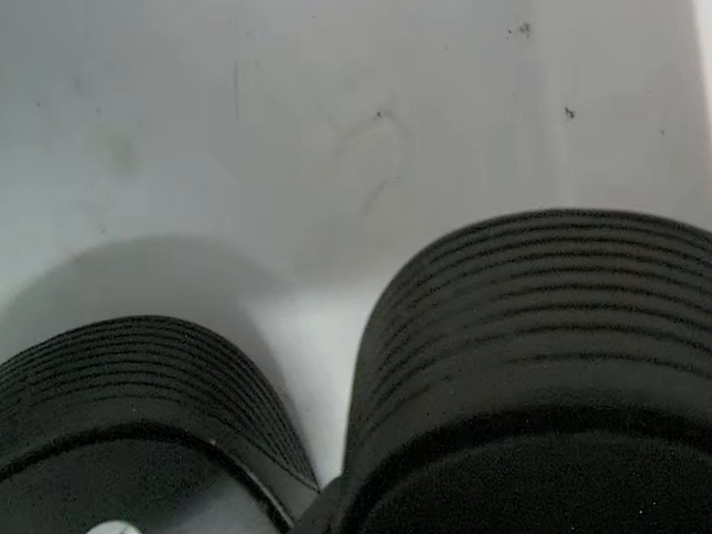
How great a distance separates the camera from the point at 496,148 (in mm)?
143

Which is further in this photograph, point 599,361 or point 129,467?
point 129,467

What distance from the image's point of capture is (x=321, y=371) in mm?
157

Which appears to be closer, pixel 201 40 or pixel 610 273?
pixel 610 273

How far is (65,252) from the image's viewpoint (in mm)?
158

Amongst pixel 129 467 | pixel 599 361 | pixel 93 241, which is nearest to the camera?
pixel 599 361

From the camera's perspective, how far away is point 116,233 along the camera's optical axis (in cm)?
15.7

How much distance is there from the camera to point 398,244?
150 mm

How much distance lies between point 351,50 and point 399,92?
0.043 feet

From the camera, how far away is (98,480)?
0.444 ft

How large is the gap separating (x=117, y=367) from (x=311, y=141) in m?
0.052

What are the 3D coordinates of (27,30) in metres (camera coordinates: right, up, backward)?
(-0.061, 0.045, -0.151)

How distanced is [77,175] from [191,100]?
2.5 cm

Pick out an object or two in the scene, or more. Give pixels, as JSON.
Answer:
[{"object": "matte black ribbed mouse", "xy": [577, 402]}]

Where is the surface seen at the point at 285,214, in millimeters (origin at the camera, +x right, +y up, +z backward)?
(-13, 11, -152)

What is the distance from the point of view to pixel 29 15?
15.1 centimetres

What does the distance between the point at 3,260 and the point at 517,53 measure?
0.109 metres

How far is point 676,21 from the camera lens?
8.2cm
